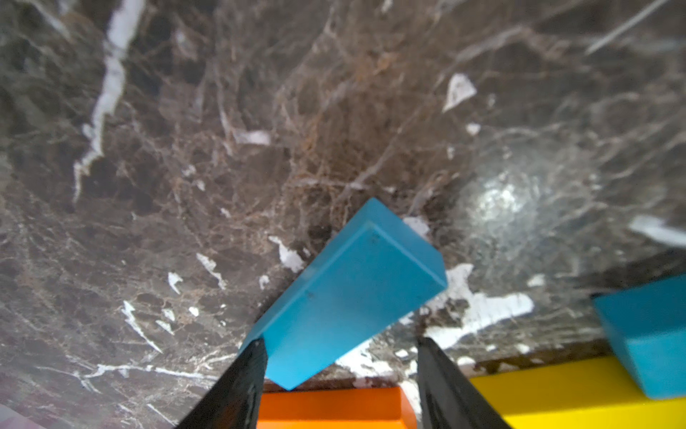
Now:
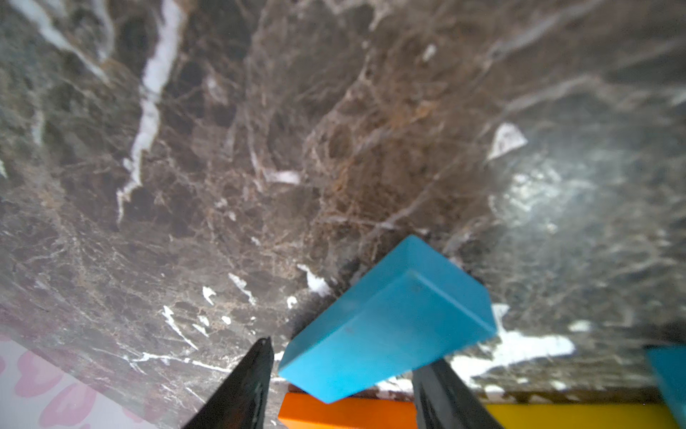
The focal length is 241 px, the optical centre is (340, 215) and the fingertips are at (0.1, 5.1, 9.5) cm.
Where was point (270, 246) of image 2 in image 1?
[240, 217]
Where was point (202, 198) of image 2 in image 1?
[169, 166]
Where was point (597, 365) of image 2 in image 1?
[554, 321]
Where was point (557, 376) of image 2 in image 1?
[521, 338]
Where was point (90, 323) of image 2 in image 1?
[35, 333]
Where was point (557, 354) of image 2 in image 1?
[519, 314]
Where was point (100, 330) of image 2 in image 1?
[46, 341]
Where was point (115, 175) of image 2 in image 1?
[73, 144]
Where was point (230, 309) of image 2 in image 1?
[198, 298]
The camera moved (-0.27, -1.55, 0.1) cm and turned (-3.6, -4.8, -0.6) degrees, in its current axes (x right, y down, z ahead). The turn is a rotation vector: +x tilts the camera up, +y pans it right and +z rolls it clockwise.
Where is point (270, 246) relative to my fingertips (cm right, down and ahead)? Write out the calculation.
Match in image 1: (240, 217)
Lens distortion: small
Without the rotation = (240, 217) rotated by (3.6, 4.8, 0.6) degrees = (263, 201)
Shift in y = 201 − 246 = -45 px
Pixels from centre = 201 − 215 = -14 px
Depth = (focal length × move down − pixels from centre × move ahead) / shift = (241 × (-1.55) − (-14) × 0.1) / (-45) = (-373.55 − (-1.4)) / (-45) = -372.15 / (-45) = 8.3 cm
Right of the camera = (x − centre x) × depth / focal length = (270 − 340) × 8.3 / 241 = -2.4 cm
Down from the camera = (y − centre y) × depth / focal length = (246 − 215) × 8.3 / 241 = 1.1 cm
Offset = (right, down, depth) − fingertips = (-2.4, 1.1, 8.3) − (0.1, 5.1, 9.5) = (-2.5, -4.0, -1.2) cm
Is that point where the fingertips would close? no
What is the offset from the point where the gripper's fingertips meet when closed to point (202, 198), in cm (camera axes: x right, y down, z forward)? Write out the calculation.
Match in image 1: (169, 166)
Lens distortion: small
Without the rotation = (169, 166) rotated by (3.6, 4.8, 0.6) degrees = (196, 151)
Shift in y = 151 − 198 = -47 px
Pixels from centre = 151 − 215 = -64 px
Depth = (focal length × move down − pixels from centre × move ahead) / shift = (241 × (-1.55) − (-64) × 0.1) / (-47) = (-373.55 − (-6.4)) / (-47) = -367.15 / (-47) = 7.8 cm
Right of the camera = (x − centre x) × depth / focal length = (202 − 340) × 7.8 / 241 = -4.5 cm
Down from the camera = (y − centre y) × depth / focal length = (198 − 215) × 7.8 / 241 = -0.6 cm
Offset = (right, down, depth) − fingertips = (-4.5, -0.6, 7.8) − (0.1, 5.1, 9.5) = (-4.6, -5.7, -1.7) cm
Is that point where the fingertips would close? no
